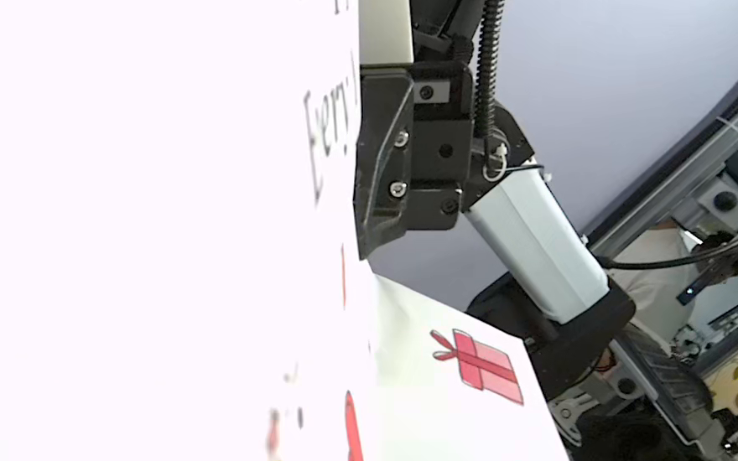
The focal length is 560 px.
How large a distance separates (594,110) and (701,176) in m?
0.15

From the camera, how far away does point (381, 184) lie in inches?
8.59

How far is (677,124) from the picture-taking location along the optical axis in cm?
77.4

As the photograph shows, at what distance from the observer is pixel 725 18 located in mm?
734

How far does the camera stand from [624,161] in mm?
784

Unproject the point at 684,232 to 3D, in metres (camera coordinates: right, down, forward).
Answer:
(0.382, 0.004, 0.795)

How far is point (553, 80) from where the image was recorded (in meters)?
0.74

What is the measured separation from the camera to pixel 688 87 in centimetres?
75.9

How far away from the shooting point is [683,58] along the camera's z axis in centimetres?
74.5

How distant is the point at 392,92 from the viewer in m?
0.20

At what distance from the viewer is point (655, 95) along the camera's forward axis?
0.76 meters

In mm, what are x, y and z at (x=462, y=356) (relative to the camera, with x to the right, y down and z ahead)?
(34, 47, 232)

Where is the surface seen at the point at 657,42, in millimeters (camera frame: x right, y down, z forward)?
(324, -205, 735)

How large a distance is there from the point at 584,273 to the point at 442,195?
0.28 m
